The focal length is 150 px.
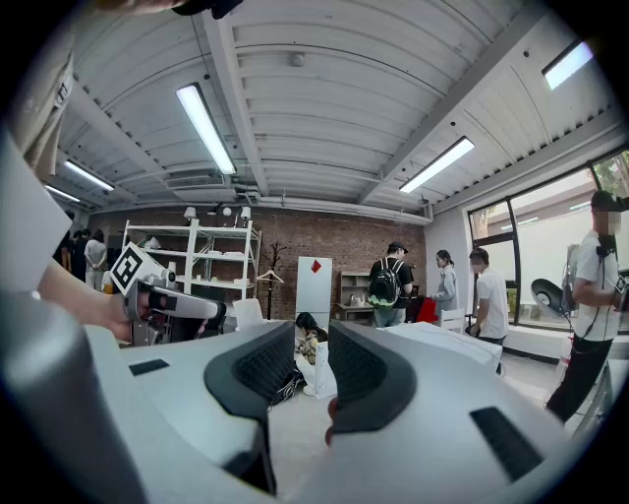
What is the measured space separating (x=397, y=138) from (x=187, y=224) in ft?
12.030

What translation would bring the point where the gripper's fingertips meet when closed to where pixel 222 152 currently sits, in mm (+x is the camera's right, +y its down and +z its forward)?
(-1055, -1173, 1241)

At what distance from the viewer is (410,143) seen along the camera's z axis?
142.8 centimetres

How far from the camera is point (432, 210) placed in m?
3.090

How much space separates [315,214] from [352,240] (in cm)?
96.7

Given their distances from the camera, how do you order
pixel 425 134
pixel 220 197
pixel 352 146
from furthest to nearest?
pixel 220 197
pixel 352 146
pixel 425 134

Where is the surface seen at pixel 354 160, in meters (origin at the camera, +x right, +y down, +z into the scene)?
(0.593, -1.376, 2.049)

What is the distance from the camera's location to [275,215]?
3.010 metres

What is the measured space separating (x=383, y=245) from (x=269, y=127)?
3.085m

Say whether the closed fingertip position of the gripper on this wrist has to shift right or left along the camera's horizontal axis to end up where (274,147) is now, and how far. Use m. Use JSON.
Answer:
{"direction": "left", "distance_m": 0.577}

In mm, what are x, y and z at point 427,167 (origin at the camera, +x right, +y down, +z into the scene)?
(1405, -1042, 1474)

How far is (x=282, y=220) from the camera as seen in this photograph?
9.894 feet

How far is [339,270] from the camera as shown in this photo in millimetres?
3009

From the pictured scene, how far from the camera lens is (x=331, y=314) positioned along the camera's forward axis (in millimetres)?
2823

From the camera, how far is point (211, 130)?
3.371 feet

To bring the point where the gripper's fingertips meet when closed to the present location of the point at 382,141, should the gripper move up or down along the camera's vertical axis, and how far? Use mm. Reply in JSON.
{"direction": "up", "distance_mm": 1477}

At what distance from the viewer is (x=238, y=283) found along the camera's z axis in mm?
2110

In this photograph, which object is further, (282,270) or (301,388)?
(282,270)

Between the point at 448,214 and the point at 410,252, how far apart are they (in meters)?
1.312

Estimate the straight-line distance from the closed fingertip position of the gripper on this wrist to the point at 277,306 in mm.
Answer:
2972

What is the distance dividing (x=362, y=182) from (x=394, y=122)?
1.352m

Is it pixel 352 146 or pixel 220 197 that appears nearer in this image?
pixel 352 146

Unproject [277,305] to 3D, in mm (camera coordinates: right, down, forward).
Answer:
(-752, 1090, 2783)

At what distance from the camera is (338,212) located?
300.6 centimetres

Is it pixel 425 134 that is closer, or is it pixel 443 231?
pixel 425 134

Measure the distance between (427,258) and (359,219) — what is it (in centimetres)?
217.8

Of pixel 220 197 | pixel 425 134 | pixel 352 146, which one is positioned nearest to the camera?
pixel 425 134
